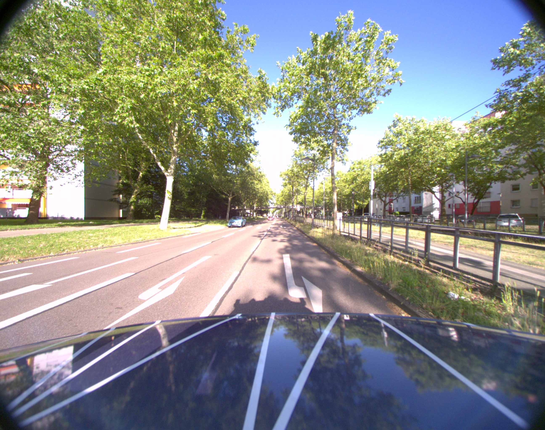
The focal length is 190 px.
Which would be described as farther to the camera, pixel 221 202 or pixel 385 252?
pixel 221 202

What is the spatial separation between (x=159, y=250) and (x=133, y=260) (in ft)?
7.30

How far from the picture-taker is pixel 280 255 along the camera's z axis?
780 centimetres

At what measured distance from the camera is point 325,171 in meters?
20.3

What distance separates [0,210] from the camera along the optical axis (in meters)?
27.5

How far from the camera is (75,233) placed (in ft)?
37.7

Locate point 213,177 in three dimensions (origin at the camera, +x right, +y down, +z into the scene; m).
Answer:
(-12.53, -8.09, 39.59)

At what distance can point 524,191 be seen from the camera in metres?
32.2

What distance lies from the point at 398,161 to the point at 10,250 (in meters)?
33.2

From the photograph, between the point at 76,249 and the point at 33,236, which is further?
the point at 33,236

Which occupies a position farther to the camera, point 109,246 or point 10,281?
point 109,246

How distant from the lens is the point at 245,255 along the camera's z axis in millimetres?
8157

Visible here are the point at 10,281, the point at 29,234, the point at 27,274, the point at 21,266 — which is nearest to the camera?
the point at 10,281

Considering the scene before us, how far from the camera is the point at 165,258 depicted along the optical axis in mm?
7864

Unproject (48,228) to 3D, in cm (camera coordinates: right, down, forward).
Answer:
(-1631, 85, 1388)

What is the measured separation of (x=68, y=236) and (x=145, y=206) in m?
21.0

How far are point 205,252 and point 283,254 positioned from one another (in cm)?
369

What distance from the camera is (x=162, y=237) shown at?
1362 cm

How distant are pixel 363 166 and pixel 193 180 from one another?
34995mm

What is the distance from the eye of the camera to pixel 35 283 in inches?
202

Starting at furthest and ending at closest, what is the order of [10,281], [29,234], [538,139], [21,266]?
[538,139], [29,234], [21,266], [10,281]

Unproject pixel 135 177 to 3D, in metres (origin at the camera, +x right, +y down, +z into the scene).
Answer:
(-21.34, -6.09, 29.66)

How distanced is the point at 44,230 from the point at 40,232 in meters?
1.72
